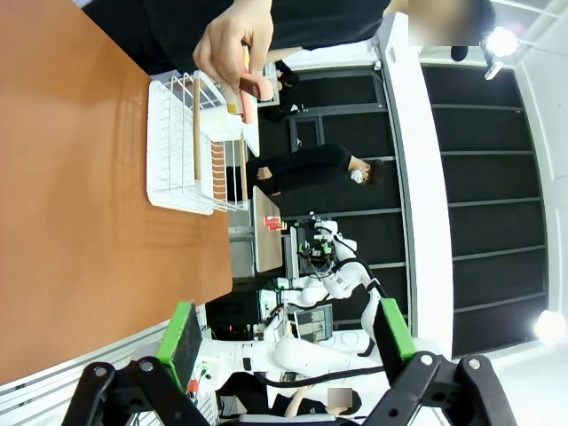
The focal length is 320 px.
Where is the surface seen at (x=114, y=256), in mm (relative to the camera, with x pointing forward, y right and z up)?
(534, -310, -70)

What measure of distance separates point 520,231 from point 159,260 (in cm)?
592.5

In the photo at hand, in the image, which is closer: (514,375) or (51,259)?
(51,259)

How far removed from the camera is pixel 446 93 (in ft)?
16.33

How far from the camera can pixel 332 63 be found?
5.28 m

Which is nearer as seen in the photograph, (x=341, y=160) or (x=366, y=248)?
(x=341, y=160)

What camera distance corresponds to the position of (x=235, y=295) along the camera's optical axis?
216.2cm

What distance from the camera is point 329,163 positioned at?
8.559 feet

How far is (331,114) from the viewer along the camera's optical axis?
5402mm

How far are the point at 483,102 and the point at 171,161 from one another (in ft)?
19.57

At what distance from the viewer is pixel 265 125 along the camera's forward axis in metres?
5.61

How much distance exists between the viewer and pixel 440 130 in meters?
4.97

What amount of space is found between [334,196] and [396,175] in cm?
108.7

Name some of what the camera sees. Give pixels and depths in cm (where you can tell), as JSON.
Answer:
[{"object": "table", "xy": [80, 204], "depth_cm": 44.9}, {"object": "rack", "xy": [191, 146]}, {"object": "roller", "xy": [253, 84]}]

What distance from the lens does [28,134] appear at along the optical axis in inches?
13.02

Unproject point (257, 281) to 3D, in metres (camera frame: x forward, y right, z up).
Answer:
(2.341, -0.191, -0.471)

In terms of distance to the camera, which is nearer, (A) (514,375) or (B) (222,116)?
(B) (222,116)

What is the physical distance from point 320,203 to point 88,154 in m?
4.77
